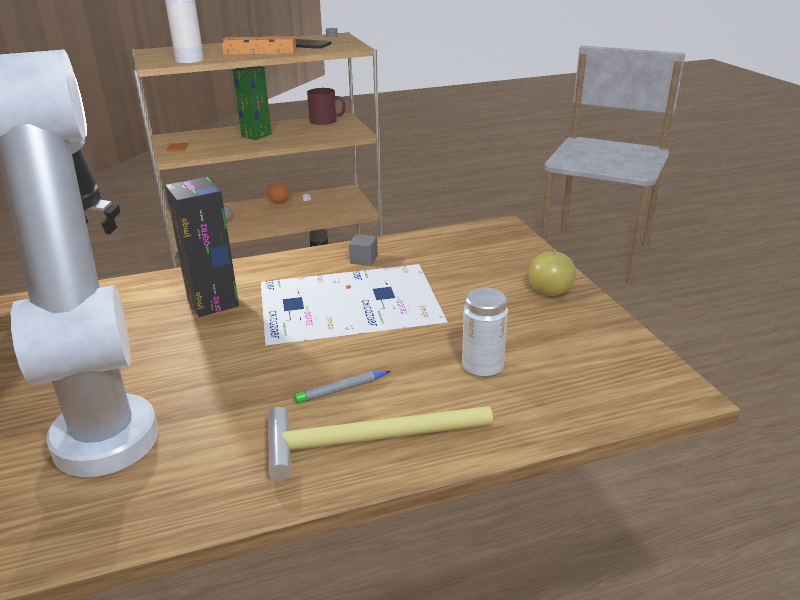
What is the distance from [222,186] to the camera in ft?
13.008

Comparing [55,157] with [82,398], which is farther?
[82,398]

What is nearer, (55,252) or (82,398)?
(55,252)

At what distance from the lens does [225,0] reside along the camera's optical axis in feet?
15.951

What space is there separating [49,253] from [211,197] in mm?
351

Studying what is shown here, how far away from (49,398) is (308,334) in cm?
38.6

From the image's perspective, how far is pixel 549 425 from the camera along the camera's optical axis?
3.097ft

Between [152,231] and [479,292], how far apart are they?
281.3cm

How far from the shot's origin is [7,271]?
3.135 metres

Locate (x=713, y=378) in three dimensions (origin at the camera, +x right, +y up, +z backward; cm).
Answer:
(105.8, -26.5, -238.9)

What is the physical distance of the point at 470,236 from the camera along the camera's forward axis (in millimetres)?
1443

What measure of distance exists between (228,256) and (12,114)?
0.451 meters

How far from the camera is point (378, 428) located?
0.911m

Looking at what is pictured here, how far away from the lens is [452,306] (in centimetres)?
120.9

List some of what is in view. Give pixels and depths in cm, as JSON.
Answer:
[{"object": "jar", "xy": [484, 332], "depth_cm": 99.1}]

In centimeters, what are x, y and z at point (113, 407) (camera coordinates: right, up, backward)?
(-35.3, -13.3, -87.3)

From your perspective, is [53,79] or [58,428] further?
[58,428]

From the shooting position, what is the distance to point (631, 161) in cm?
288.5
